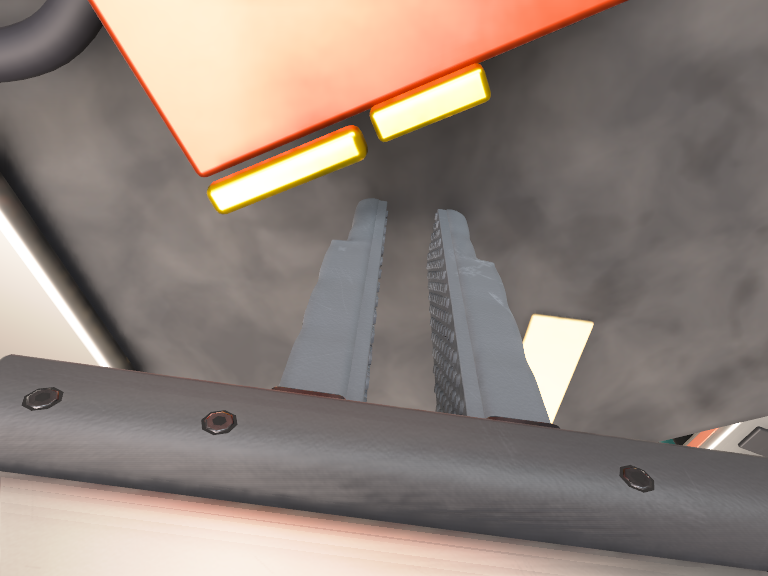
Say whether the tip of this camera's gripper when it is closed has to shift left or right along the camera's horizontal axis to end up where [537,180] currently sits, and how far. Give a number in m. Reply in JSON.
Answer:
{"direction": "right", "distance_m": 0.054}

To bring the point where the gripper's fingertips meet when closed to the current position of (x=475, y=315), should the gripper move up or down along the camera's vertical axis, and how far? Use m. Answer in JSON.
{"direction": "down", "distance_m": 0.028}

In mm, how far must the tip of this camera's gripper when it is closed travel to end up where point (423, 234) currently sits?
24

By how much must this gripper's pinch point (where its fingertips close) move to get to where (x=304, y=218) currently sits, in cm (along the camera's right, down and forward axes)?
(-4.4, -0.8, 2.0)

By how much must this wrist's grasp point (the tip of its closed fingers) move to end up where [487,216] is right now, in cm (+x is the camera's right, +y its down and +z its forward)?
(3.5, -0.9, 1.7)

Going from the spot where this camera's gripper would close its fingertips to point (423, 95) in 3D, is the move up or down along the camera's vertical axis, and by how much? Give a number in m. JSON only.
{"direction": "up", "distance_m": 0.032}

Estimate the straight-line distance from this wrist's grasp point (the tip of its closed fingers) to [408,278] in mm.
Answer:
38

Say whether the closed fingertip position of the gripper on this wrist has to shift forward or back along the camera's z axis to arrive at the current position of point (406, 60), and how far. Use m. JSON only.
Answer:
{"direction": "back", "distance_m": 0.061}

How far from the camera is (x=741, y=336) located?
0.251m

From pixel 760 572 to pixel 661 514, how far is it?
0.038 feet

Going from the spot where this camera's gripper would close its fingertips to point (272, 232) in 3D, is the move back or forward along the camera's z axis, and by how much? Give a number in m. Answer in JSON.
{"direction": "forward", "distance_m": 0.024}

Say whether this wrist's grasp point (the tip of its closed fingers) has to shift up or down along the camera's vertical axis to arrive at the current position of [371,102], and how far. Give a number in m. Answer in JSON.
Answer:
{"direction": "up", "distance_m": 0.032}

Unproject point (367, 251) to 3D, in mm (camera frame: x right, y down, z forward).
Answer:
(-5, -11, 155)

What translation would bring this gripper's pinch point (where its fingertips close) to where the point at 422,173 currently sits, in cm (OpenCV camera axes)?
(0.6, -2.5, 0.8)

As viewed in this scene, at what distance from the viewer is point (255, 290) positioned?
9.72 inches

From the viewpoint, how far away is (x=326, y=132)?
8.18 inches

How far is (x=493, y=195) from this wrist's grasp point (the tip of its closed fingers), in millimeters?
42

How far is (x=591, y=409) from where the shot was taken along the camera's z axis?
278 mm

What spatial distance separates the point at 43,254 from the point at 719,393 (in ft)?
1.078
